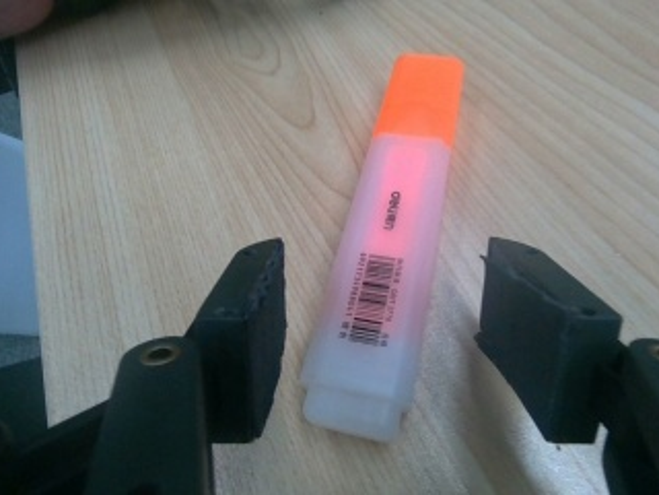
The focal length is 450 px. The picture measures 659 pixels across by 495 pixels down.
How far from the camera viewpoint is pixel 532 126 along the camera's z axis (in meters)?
0.149

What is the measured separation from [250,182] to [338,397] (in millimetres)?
81

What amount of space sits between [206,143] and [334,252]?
69 millimetres

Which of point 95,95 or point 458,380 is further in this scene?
point 95,95

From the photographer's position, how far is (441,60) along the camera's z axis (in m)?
0.150

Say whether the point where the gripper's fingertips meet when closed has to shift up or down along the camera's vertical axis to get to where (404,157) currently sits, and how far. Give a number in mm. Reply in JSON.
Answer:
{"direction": "up", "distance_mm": 32}

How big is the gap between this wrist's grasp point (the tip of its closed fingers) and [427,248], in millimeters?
14

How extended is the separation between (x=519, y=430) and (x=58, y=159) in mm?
176

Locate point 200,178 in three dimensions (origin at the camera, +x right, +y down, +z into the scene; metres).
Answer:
(-0.044, -0.024, 0.155)

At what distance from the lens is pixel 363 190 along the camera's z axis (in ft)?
0.409

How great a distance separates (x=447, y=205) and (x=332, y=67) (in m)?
0.082

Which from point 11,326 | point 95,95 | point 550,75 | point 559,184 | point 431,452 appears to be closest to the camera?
point 431,452

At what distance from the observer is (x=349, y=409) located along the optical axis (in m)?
0.098

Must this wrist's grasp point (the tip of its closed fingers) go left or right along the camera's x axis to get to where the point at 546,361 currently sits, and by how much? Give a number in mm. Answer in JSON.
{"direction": "right", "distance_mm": 22}

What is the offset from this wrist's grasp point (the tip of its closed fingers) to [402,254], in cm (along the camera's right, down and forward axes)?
(0.5, -0.5, 0.0)

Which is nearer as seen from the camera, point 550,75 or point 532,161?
point 532,161

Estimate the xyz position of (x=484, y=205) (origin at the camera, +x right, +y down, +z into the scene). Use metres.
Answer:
(0.047, -0.013, 0.134)

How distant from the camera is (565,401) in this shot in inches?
2.72

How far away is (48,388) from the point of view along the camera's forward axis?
120mm

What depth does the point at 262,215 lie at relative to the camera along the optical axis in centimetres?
14.2

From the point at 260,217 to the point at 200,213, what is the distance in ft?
0.067

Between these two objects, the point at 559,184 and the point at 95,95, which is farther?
the point at 95,95

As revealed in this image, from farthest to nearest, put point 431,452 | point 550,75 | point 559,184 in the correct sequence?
point 550,75, point 559,184, point 431,452

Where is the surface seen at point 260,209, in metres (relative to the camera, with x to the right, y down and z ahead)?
(-0.022, -0.012, 0.144)

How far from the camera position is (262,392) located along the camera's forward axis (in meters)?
0.077

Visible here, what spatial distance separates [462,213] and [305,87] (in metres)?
0.083

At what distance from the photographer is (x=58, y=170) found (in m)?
0.166
